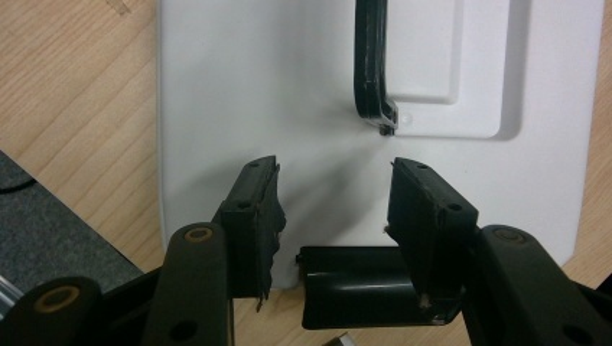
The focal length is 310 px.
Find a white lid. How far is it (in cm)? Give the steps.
Pixel: (289, 80)
Opposite edges: (159, 144), (588, 144)
Size in the image = 588 − 159 = 429 px
Real size ≈ 18.1 cm
Distance = focal length × real size ÷ size in the image = 310 × 18.1 ÷ 429 = 13.1 cm
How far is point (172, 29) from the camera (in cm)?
11.7
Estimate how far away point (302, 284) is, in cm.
13.0
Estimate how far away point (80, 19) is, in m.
0.14
